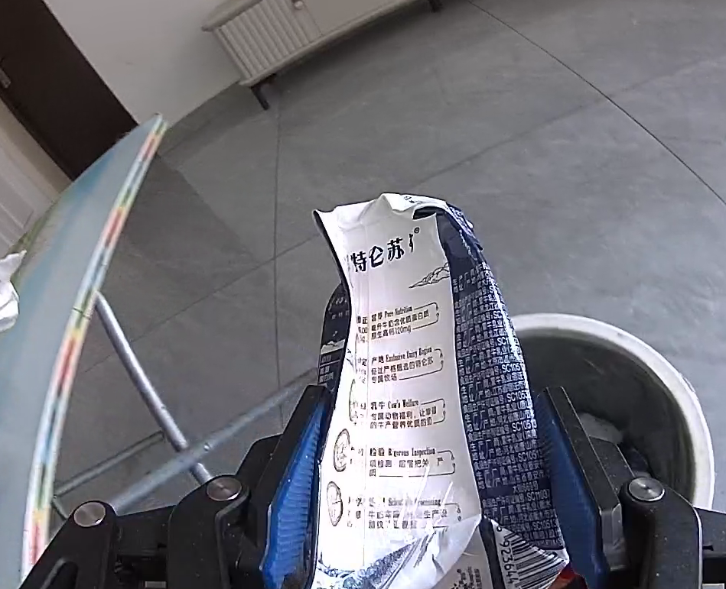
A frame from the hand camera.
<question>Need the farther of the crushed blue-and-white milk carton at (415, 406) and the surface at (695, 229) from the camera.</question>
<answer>The surface at (695, 229)</answer>
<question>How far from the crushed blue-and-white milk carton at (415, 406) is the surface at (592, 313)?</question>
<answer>0.555 m</answer>
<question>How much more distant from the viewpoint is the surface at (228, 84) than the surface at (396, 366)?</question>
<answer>1.667 m</answer>
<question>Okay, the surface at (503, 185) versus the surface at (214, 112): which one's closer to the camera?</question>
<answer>The surface at (503, 185)</answer>
